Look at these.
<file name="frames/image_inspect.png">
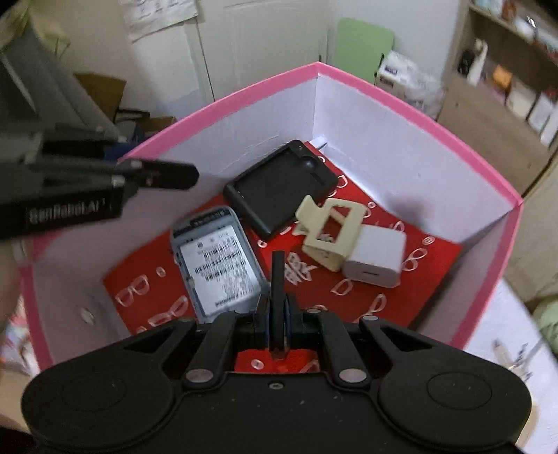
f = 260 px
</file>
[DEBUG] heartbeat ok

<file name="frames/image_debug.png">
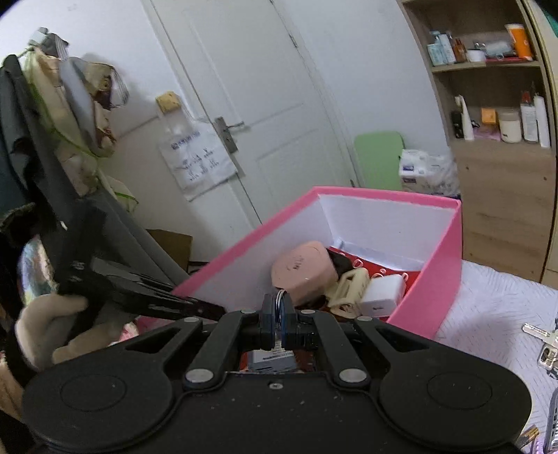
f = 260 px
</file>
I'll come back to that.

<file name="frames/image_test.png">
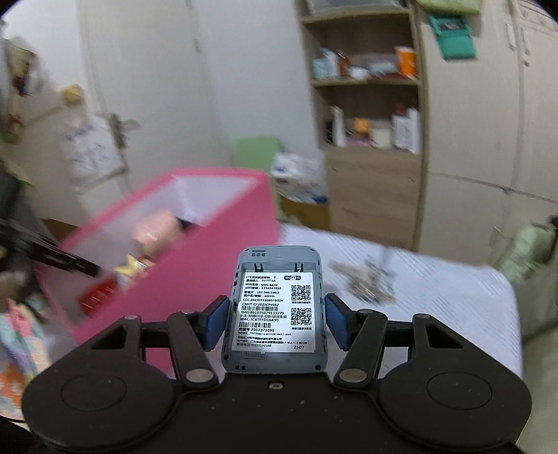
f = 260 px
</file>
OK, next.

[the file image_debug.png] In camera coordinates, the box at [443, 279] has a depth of 7.0 inches.
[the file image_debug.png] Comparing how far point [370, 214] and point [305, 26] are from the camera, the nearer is point [370, 214].
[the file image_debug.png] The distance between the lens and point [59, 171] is 19.3 inches.
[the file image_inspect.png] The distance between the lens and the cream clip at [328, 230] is 8.2 inches.
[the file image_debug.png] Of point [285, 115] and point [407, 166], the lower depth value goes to point [407, 166].
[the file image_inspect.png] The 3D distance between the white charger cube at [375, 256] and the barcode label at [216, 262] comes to 4.8 inches.
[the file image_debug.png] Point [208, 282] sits 11.2 inches from the camera.
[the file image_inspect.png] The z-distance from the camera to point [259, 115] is 7.9 inches.
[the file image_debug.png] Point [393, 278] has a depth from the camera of 10.0 inches.
